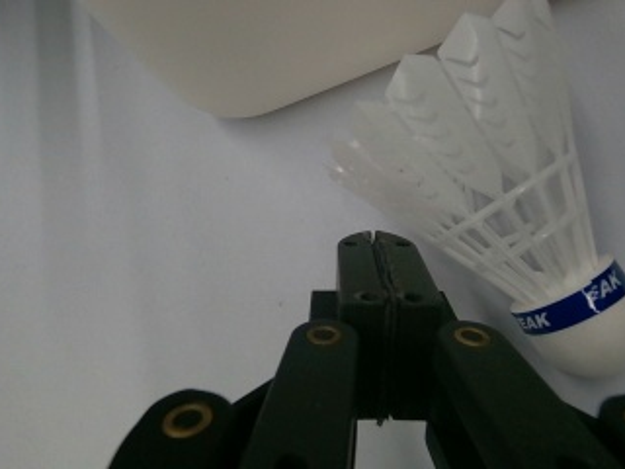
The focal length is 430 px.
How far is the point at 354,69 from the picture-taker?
5.43 inches

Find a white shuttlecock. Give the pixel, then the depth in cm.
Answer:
(502, 210), 8.2 cm

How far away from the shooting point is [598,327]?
9.2cm

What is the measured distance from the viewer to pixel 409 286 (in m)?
0.079

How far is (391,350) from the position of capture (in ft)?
0.246

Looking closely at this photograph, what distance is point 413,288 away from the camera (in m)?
0.078

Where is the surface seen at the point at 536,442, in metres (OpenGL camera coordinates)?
(0.026, -0.024, -0.047)

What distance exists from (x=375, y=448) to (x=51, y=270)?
13.5 cm

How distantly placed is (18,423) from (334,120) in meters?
0.151

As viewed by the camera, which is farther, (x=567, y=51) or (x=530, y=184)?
(x=567, y=51)

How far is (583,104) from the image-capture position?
5.12 inches

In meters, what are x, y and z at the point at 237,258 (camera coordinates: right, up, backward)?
(-0.025, -0.008, -0.145)

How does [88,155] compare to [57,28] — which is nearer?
[88,155]

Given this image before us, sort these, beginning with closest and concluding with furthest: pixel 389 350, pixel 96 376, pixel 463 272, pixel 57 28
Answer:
pixel 389 350
pixel 463 272
pixel 96 376
pixel 57 28

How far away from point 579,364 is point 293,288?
0.080 metres

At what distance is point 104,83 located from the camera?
191mm

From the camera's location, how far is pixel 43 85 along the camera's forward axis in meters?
0.201

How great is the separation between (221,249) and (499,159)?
96mm
